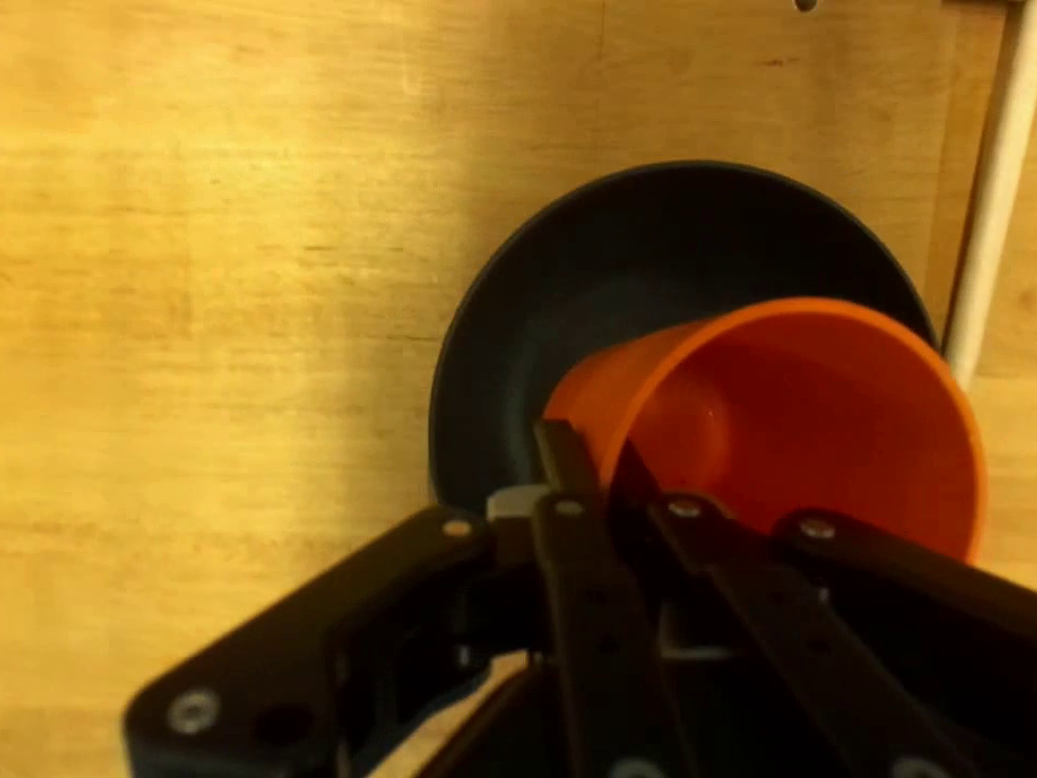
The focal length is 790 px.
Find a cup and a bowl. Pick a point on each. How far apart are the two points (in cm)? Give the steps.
Cup: pixel (811, 420), depth: about 21.0 cm
Bowl: pixel (664, 233), depth: about 28.1 cm
Gap in the image plane: about 6.6 cm
Depth gap = 28.1 - 21.0 = 7.1 cm
Total distance = sqrt(gap in the image plane^2 + depth gap^2) = sqrt(6.6^2 + 7.1^2) = 9.7 cm
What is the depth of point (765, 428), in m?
0.23
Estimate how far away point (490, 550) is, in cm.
12.1
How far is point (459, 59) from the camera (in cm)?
31.1
